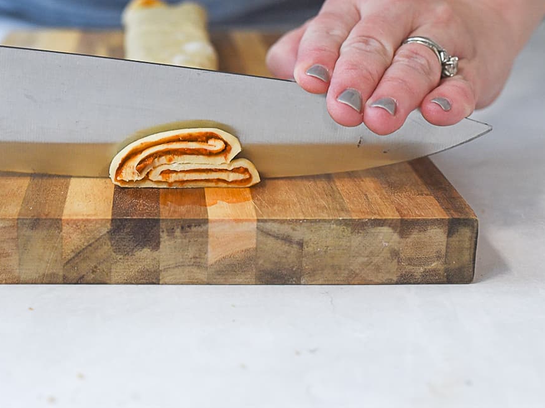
How long is the silver ring located at <440, 55> in reality, in centimetres? Format: JSON
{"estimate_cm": 2.2}
How long is the rolled dough log located at <184, 161> in reality, in centimetres? Format: JSON
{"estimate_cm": 4.9}
